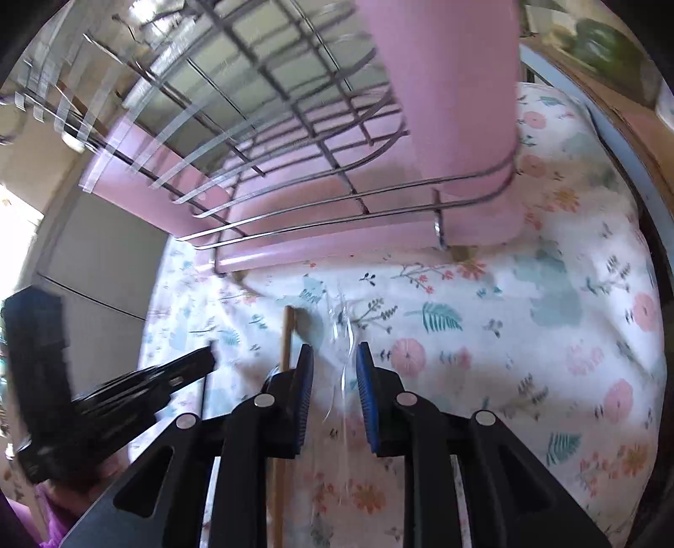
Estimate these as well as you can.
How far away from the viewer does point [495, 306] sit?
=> 4.8 inches.
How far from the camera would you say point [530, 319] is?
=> 4.3 inches.
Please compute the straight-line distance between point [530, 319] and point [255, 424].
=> 5.4 inches.
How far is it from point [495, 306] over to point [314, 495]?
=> 6.2 inches.
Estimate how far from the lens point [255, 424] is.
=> 2.6 inches.
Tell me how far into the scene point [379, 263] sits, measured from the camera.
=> 6.5 inches.
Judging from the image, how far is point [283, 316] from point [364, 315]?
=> 2.2 inches.
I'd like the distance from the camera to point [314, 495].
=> 4.9 inches.
